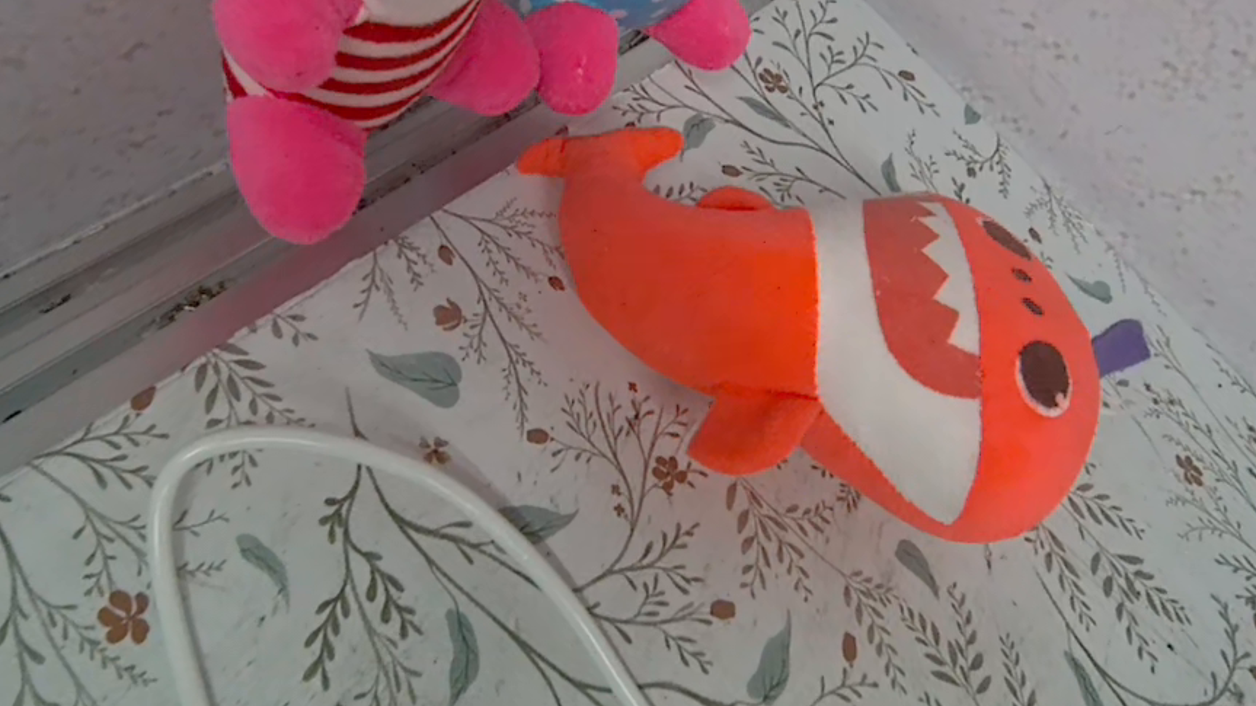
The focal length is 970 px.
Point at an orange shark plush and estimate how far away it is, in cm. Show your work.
Pixel: (879, 334)
Edge pixels: (566, 255), (1096, 413)
Size in pixels = √((1096 - 566)² + (413 - 255)²) = 553 px
True size ≈ 18.1 cm
Distance from the camera = focal length · true size / size in pixels = 970 · 18.1 / 553 = 31.7 cm
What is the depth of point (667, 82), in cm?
44.2
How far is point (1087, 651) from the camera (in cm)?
37.1
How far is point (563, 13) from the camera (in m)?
0.348
